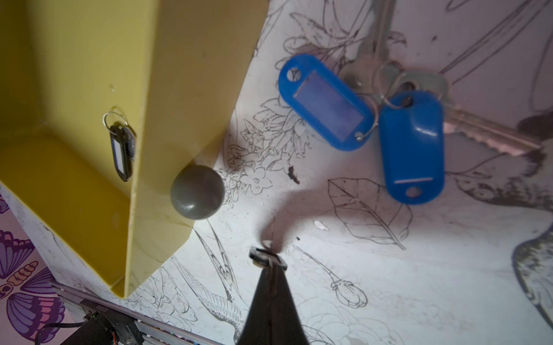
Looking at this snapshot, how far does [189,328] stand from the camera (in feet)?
0.820

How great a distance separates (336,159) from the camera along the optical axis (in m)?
0.102

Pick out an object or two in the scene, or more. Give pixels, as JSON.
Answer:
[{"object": "small black-and-silver key ring", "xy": [262, 255]}]

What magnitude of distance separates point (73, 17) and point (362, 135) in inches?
8.24

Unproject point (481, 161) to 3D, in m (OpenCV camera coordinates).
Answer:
(0.084, -0.003, 0.078)

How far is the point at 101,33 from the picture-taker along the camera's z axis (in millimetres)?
135

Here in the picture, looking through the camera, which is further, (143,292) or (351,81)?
(143,292)

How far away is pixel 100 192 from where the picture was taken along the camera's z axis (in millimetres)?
184

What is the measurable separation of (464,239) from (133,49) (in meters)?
0.213

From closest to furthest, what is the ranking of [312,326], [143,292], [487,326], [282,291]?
[282,291] → [487,326] → [312,326] → [143,292]

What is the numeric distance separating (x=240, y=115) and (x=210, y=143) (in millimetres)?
23

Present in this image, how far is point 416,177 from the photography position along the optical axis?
8.6cm

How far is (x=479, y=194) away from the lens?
8.2 centimetres

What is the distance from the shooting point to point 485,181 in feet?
0.262

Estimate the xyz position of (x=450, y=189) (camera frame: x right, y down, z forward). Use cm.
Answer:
(7.9, 0.9, 8.6)

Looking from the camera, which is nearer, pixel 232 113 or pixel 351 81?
pixel 351 81

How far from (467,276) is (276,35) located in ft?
0.470

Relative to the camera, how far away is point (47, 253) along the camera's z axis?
1.432 ft
